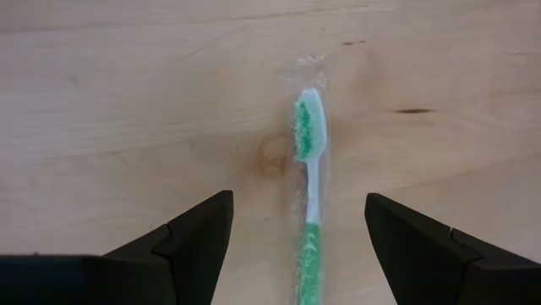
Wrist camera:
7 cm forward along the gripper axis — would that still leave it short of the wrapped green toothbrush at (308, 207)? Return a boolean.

false

